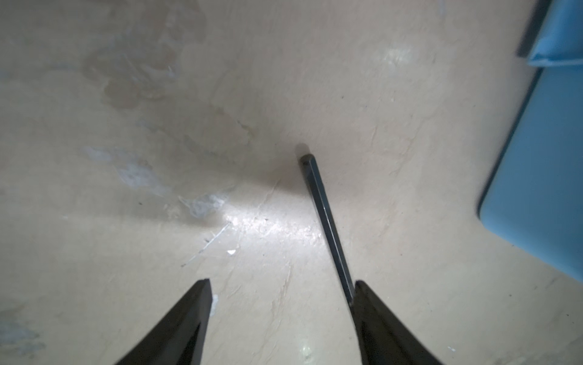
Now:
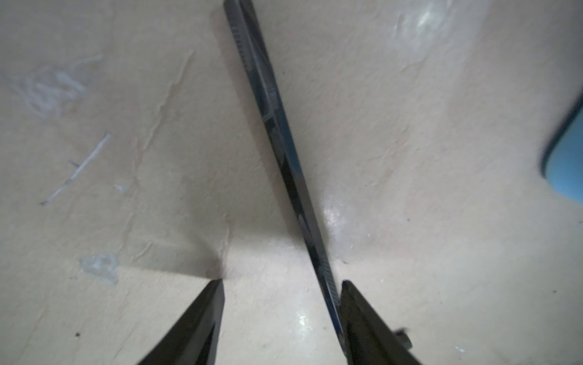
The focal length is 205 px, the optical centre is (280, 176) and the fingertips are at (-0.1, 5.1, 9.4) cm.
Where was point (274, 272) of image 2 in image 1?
[316, 298]
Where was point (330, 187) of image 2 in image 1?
[352, 239]
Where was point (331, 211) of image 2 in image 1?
[353, 254]
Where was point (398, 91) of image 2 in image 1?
[387, 184]
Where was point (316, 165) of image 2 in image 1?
[343, 227]
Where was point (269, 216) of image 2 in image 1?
[315, 260]
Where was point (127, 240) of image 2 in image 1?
[226, 284]
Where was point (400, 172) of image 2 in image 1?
[393, 226]
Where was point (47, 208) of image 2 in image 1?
[184, 268]
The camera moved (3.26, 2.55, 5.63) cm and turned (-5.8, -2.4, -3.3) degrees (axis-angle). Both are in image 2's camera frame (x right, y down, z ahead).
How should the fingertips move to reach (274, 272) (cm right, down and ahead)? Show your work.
Same point in image 1: (316, 298)
Lens distortion: small
Without the rotation = (316, 298) rotated by (5.8, 2.4, 3.3) degrees = (317, 274)
Shift in x = 317 - 274 = 43 px
Pixels from centre = 317 - 280 = 37 px
Depth = (focal length * move right - pixels from centre * move ahead) / shift = (205 * 3.26 - 37 * 5.63) / 43 = (668.3 - 208.31) / 43 = 459.99 / 43 = 10.7 cm
Right of the camera ~ -0.3 cm
Down from the camera ~ 4.7 cm
From the fingertips = (right, down, depth) - fingertips = (-0.3, 4.7, 10.7) - (-0.1, 5.1, 9.4) = (-0.2, -0.4, 1.3) cm
Would closing now pinch that exact spot? maybe
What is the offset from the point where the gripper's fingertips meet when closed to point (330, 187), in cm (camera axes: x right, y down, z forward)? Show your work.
Same point in image 1: (352, 239)
Lens distortion: small, but non-square pixels can throw off triangulation
Estimated depth ~ 8.9 cm
Right of the camera = (x - centre x) * depth / focal length = (330 - 280) * 8.9 / 205 = 2.2 cm
Down from the camera = (y - centre y) * depth / focal length = (187 - 176) * 8.9 / 205 = 0.5 cm
From the fingertips = (right, down, depth) - fingertips = (2.2, 0.5, 8.9) - (-0.1, 5.1, 9.4) = (2.3, -4.6, -0.5) cm
Would closing now pinch that exact spot? no
